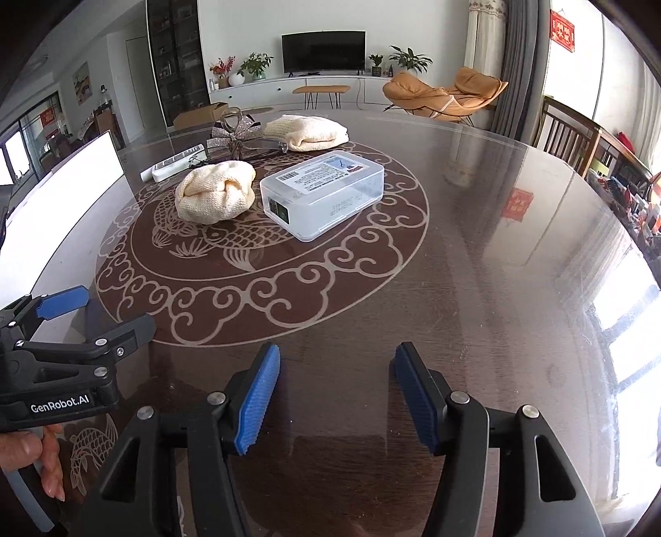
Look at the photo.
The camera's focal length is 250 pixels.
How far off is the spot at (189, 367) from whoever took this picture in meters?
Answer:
0.125 meters
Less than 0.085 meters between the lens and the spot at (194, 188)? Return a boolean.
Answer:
False
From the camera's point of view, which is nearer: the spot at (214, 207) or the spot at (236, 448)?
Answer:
The spot at (236, 448)
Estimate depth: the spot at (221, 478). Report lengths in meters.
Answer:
0.044 meters
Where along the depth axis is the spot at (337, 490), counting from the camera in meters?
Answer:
0.088 meters
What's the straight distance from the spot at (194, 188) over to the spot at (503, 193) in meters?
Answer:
0.326 meters
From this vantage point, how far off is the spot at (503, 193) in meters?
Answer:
0.246 meters
